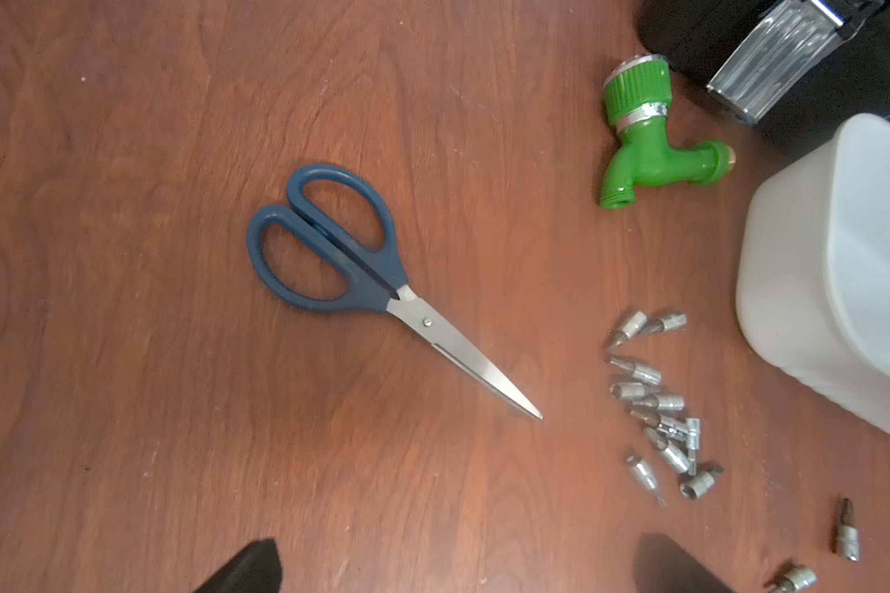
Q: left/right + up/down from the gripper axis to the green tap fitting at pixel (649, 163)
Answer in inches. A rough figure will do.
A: 5 in to the right, 3 in up.
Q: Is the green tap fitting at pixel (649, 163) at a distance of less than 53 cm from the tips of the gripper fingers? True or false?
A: True.
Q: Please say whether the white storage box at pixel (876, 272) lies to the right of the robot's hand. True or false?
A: True.
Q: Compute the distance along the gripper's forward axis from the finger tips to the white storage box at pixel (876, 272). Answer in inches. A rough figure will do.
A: Around 10 in.
